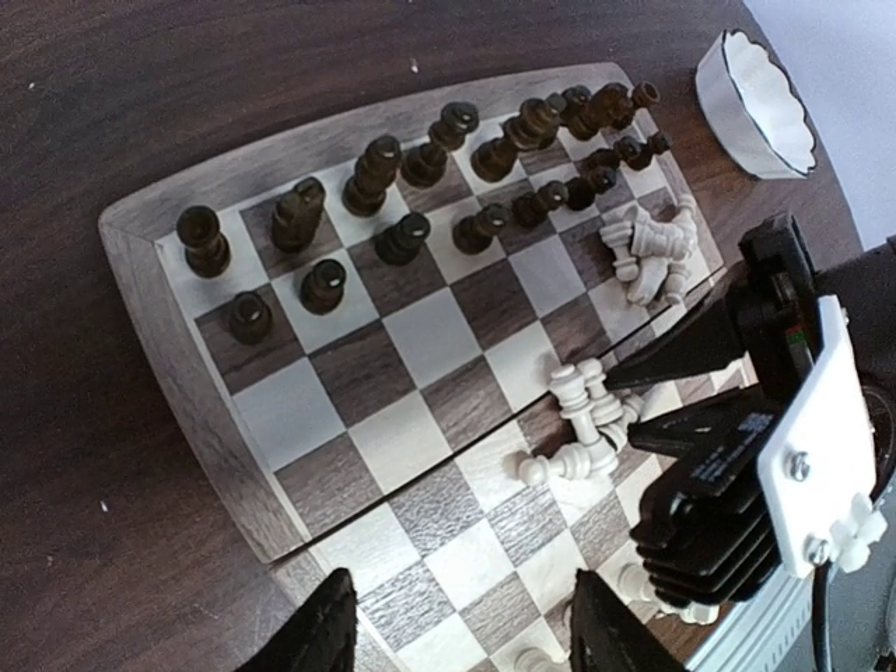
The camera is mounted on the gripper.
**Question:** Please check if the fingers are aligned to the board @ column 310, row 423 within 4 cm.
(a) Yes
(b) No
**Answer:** (b)

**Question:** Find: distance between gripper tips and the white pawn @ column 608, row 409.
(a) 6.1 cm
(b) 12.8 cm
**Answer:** (b)

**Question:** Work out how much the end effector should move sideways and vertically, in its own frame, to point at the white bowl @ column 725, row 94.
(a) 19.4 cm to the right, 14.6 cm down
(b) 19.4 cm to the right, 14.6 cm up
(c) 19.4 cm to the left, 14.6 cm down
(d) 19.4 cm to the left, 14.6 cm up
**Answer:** (b)

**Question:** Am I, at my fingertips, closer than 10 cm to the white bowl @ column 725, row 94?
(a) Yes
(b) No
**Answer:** (b)

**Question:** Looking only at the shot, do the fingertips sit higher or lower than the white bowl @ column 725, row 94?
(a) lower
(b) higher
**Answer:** (a)

